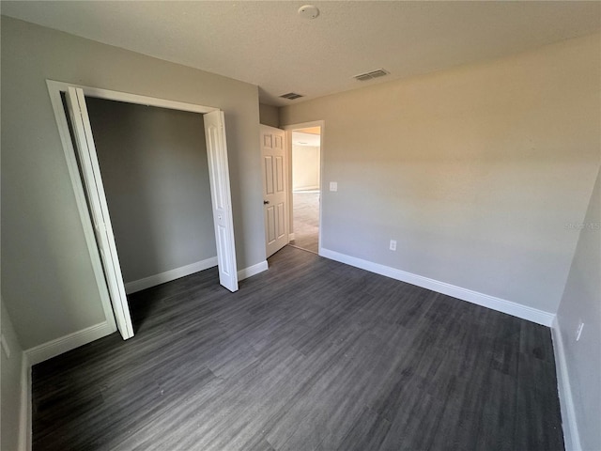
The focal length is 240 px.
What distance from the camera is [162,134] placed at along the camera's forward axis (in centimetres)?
305

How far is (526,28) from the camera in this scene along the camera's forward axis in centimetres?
178

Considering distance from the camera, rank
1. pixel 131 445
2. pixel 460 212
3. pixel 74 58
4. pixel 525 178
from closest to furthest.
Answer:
pixel 131 445 < pixel 74 58 < pixel 525 178 < pixel 460 212

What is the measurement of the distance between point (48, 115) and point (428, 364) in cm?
354

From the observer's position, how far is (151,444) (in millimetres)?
1402

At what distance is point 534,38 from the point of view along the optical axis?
6.26 feet

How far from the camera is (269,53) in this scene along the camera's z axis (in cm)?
217

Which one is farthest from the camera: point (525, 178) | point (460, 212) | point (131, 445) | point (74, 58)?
point (460, 212)

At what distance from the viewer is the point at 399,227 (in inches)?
127

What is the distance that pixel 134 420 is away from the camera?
1.54 m

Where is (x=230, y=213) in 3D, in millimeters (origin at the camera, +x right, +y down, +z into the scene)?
(-802, -135, 2775)

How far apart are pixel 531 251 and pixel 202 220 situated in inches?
154

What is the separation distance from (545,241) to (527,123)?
1109 mm

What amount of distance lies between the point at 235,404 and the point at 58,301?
1.74 metres

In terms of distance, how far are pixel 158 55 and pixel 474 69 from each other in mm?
3043

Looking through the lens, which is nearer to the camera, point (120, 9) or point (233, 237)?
point (120, 9)

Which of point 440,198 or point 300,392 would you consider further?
point 440,198

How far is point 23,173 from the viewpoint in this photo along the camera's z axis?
1.78 meters

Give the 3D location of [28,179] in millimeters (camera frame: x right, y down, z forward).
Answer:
(-2020, -338, 1799)

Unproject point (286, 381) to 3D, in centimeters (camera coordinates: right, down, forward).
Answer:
(-10, 117, 181)

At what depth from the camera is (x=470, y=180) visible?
2.61 meters

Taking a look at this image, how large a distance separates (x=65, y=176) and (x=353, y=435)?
2791 mm

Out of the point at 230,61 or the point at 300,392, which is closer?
the point at 300,392
